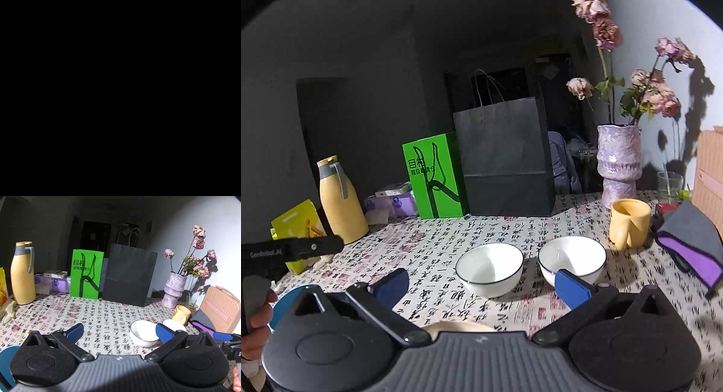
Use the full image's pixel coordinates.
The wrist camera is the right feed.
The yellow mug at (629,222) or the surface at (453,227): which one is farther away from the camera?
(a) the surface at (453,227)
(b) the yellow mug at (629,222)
a

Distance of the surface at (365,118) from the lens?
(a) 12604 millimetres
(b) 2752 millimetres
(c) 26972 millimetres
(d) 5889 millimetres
b

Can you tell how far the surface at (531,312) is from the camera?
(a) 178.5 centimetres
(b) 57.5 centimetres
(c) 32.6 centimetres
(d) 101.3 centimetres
c

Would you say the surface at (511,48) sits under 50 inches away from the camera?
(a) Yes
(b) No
b

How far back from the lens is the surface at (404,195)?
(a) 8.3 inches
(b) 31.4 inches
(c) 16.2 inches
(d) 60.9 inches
b

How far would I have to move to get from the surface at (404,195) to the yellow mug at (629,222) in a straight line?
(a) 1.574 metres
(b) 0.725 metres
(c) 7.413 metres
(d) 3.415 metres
b

